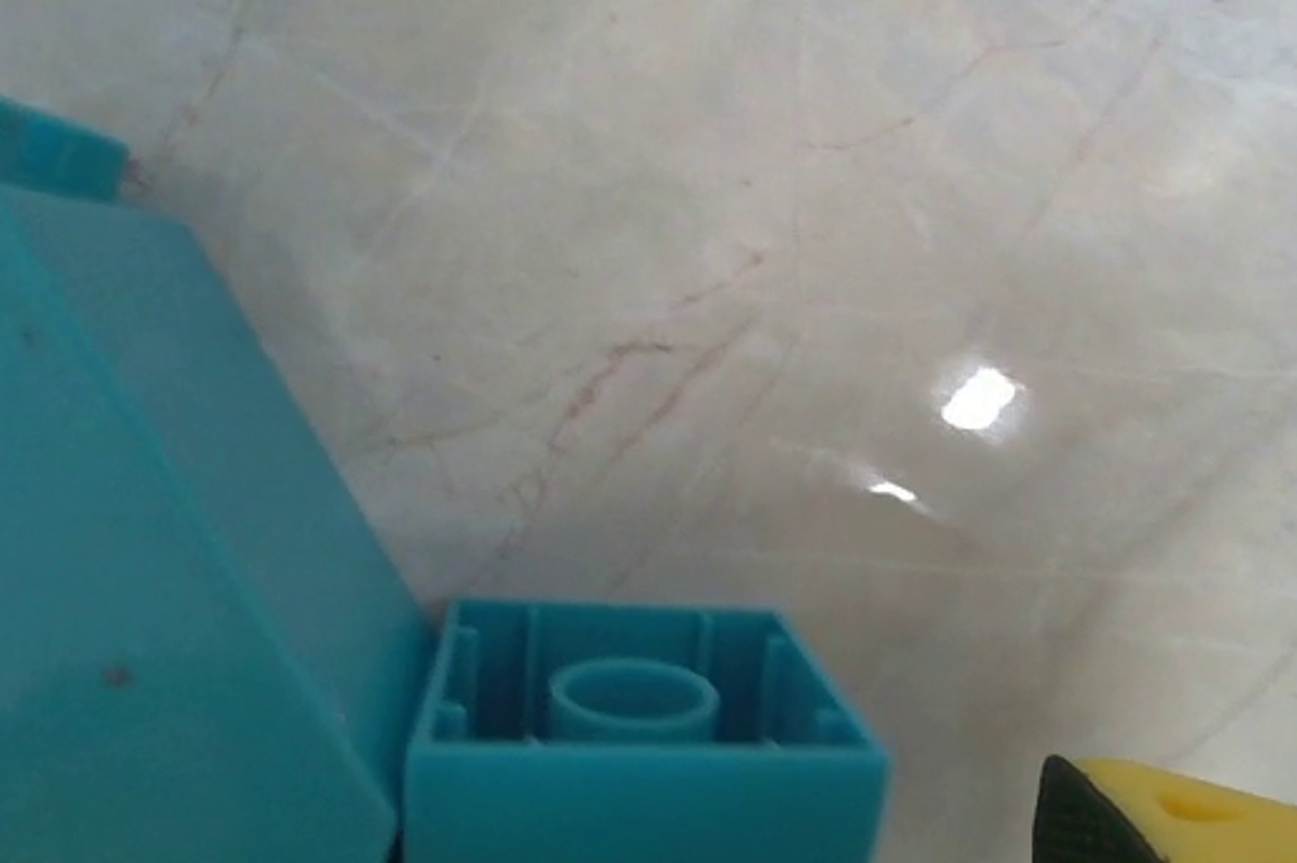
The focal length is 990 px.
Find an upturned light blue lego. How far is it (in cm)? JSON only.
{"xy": [642, 826], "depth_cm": 6.4}
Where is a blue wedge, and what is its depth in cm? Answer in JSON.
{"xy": [124, 634], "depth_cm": 5.6}
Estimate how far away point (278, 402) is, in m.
0.080
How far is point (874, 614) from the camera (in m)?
0.097
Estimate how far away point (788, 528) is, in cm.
9.4
